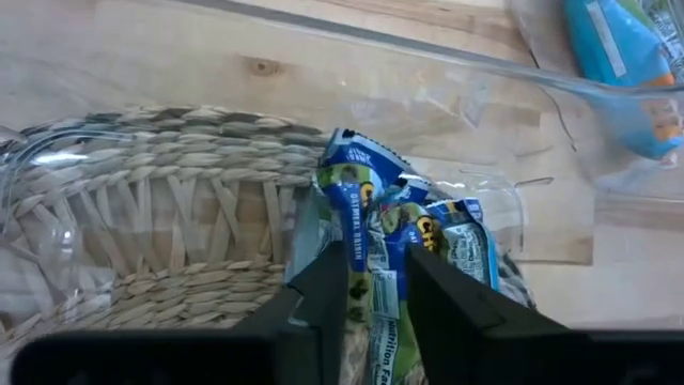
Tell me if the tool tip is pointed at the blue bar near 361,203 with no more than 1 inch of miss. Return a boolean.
true
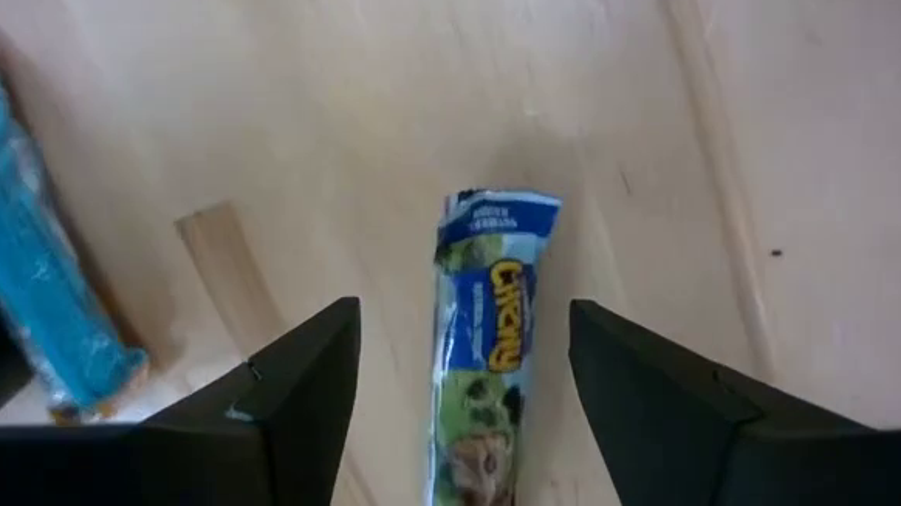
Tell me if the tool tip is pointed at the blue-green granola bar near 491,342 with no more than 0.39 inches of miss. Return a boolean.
false
